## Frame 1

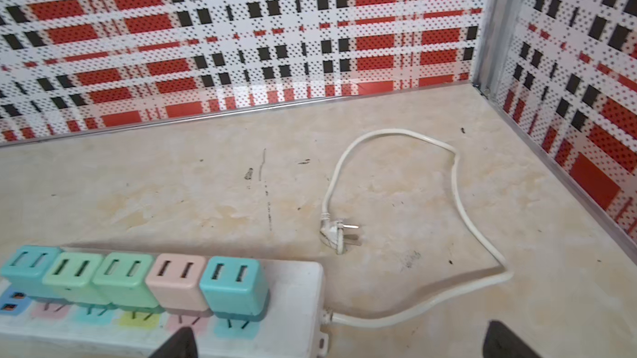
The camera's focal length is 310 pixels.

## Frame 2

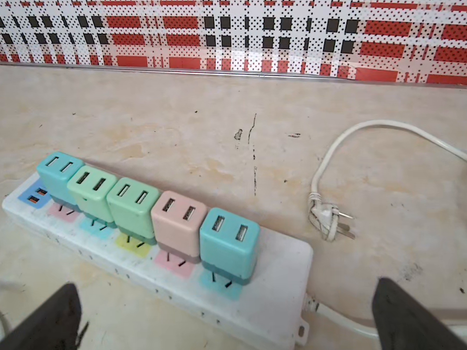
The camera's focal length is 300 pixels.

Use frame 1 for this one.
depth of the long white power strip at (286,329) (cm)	23.4
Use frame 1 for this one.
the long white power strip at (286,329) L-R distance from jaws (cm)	left by 3.6
